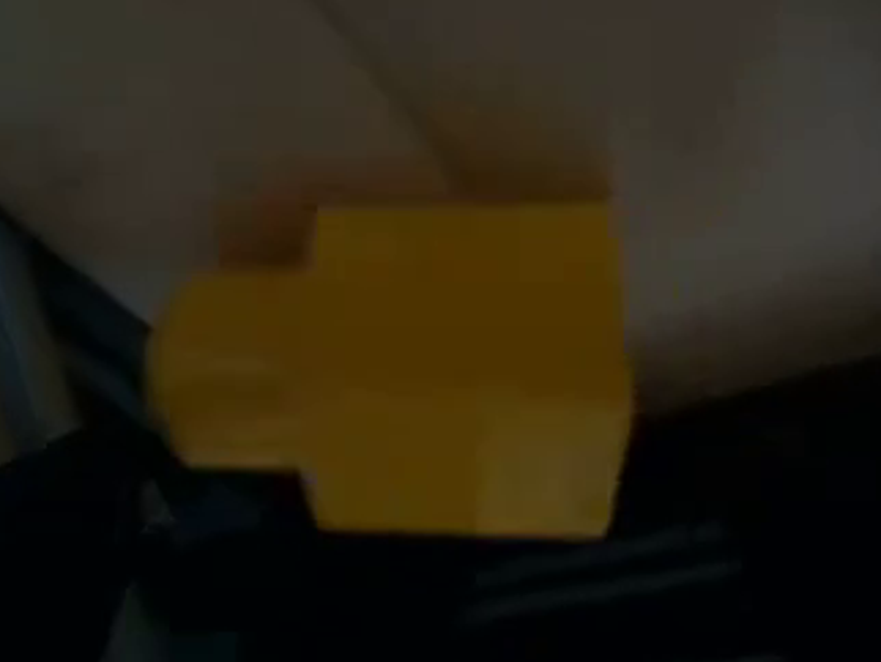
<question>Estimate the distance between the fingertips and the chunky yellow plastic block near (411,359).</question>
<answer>Estimated at 1.5 cm.</answer>
